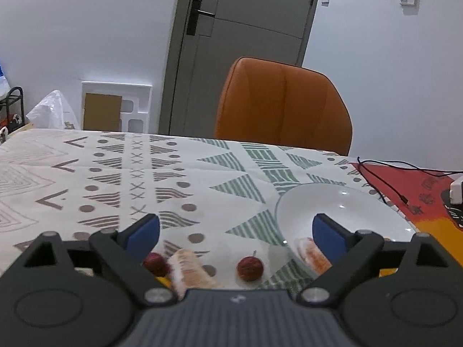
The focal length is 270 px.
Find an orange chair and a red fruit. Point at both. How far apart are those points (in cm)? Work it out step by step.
Orange chair: at (283, 107), depth: about 82.3 cm
Red fruit: at (249, 268), depth: about 23.6 cm
Difference across the image: about 28.5 cm
Depth difference = 82.3 - 23.6 = 58.7 cm
Total distance = sqrt(difference across the image^2 + depth difference^2) = sqrt(28.5^2 + 58.7^2) = 65.3 cm
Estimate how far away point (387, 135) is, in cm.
103.1
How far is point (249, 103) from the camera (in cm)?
72.7
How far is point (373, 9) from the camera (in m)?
1.062
